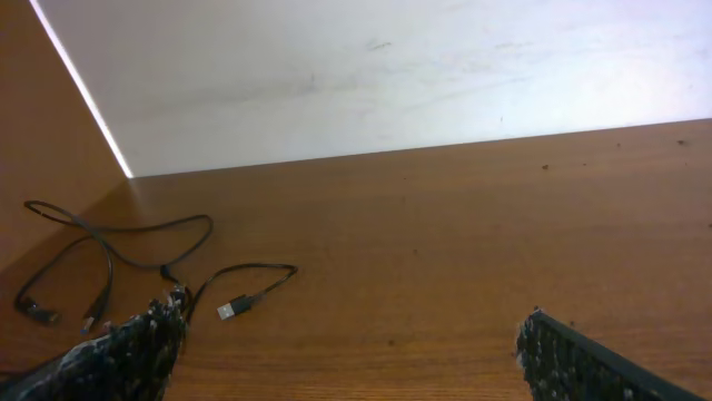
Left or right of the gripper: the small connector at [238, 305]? left
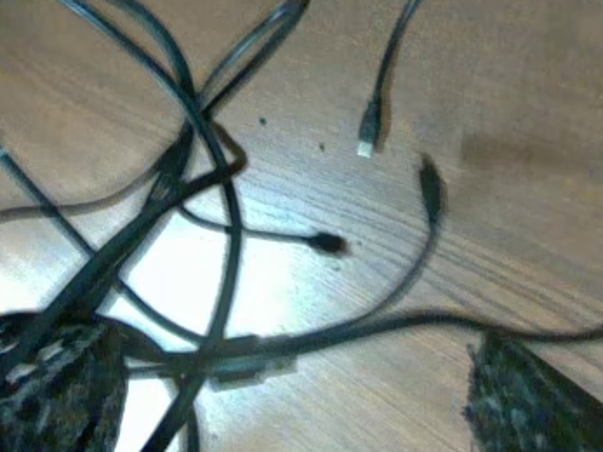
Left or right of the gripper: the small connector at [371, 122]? right
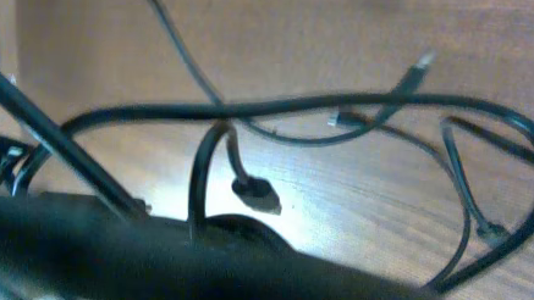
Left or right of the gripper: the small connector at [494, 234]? right
